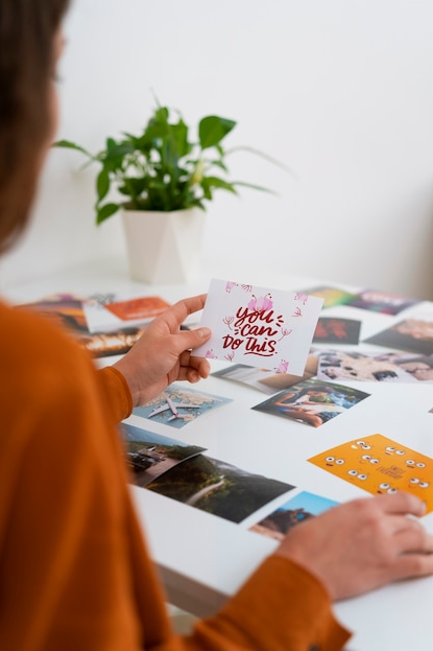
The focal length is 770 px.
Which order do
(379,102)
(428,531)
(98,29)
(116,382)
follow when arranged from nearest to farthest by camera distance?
(428,531) → (116,382) → (98,29) → (379,102)

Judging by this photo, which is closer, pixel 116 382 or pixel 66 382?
pixel 66 382

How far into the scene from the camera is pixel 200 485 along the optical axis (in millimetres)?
901

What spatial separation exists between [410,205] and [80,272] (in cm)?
140

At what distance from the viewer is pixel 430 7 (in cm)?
251

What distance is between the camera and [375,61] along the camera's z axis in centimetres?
249

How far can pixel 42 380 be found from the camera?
17.8 inches

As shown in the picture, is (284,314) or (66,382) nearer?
(66,382)

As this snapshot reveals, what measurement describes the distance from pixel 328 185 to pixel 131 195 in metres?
0.98

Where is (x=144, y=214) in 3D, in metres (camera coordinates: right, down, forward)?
(-0.16, -0.24, 1.70)

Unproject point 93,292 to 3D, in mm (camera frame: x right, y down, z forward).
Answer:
(-270, -73, 1691)

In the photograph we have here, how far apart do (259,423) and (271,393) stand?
12 centimetres

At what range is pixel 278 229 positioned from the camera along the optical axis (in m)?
2.46

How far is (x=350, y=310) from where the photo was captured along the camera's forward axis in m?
1.60

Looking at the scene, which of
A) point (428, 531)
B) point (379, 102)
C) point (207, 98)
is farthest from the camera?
point (379, 102)

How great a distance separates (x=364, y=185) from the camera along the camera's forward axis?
262 centimetres

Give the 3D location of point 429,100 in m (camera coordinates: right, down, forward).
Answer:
(0.72, -0.76, 2.62)

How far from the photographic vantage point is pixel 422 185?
2744mm

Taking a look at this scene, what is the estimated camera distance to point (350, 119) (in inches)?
98.8

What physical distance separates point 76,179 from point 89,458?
147 cm

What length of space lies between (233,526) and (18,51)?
1.76 ft

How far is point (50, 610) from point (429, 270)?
2.64m

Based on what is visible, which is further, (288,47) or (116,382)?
(288,47)
